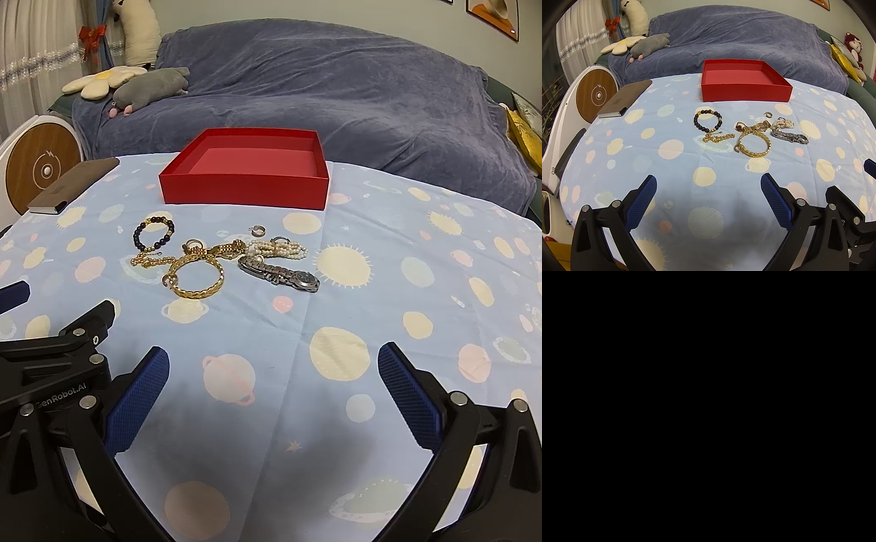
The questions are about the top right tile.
The red box at 746,88 or the planet-print tablecloth at 671,166, which one's closer? the planet-print tablecloth
The spot at 607,137 or the spot at 716,184, which one's closer? the spot at 716,184
Farther one, the spot at 713,179 or the spot at 734,90? the spot at 734,90
what depth is the spot at 788,42 at
In inches, please. 31.9in
what's the real distance the planet-print tablecloth at 671,166 to the spot at 734,90
In inches, please. 8.7in
